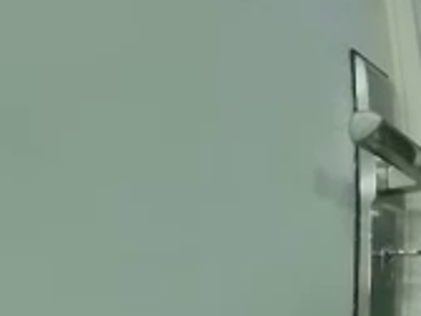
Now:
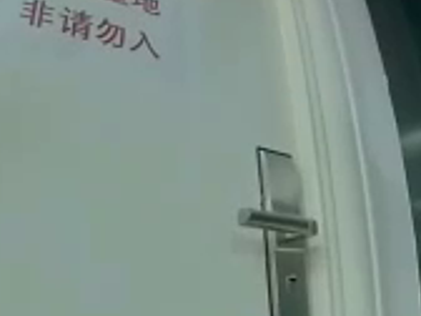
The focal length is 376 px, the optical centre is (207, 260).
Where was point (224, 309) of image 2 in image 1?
[295, 289]
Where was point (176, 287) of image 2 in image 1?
[226, 237]
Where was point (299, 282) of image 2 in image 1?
[393, 261]
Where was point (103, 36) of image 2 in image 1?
out of view
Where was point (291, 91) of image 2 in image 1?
[388, 0]
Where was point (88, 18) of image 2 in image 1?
out of view
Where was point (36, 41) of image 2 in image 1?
out of view
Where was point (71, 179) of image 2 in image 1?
out of view
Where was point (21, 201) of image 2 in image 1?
out of view
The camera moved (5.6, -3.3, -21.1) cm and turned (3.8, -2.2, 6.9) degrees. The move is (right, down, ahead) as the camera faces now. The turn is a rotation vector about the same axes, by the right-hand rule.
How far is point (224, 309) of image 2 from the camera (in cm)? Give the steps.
In image 1: (295, 289)
Lens distortion: small
With the camera's turn undone = (295, 289) rotated by (-3.8, 2.2, -6.9) degrees = (315, 303)
Parallax in x = 315 - 224 = 91 px
Pixels from centre = 315 - 207 = 108 px
Depth = (focal length · move right - pixels from centre · move ahead) / parallax = (376 · 5.6 - 108 · (-21.1)) / 91 = (2105.6 - (-2278.8)) / 91 = 4384.4 / 91 = 48.2 cm
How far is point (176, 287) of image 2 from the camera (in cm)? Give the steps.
In image 1: (226, 237)
Lens distortion: small
With the camera's turn undone = (226, 237) rotated by (-3.8, 2.2, -6.9) degrees = (239, 259)
Parallax in x = 239 - 176 = 63 px
Pixels from centre = 239 - 207 = 32 px
Depth = (focal length · move right - pixels from centre · move ahead) / parallax = (376 · 5.6 - 32 · (-21.1)) / 63 = (2105.6 - (-675.2)) / 63 = 2780.8 / 63 = 44.1 cm
